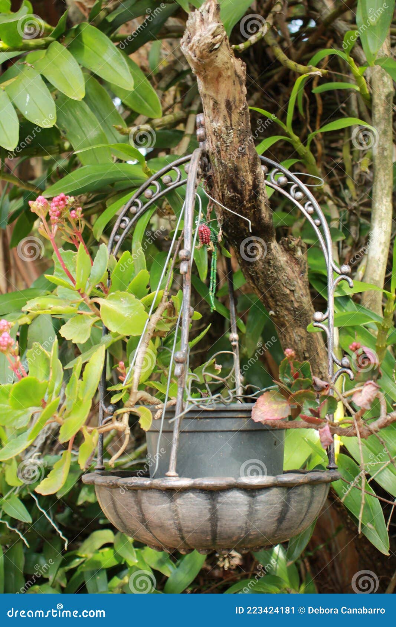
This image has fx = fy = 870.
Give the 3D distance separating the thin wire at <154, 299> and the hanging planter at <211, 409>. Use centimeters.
14.8 centimetres
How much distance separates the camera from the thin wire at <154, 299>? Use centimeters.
103.6 centimetres
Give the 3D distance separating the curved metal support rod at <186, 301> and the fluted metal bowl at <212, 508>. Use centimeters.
21.7 centimetres
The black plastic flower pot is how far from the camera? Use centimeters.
100.1 centimetres
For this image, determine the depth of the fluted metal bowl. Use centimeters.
89.0 centimetres
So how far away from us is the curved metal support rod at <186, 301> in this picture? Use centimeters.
92.8 centimetres
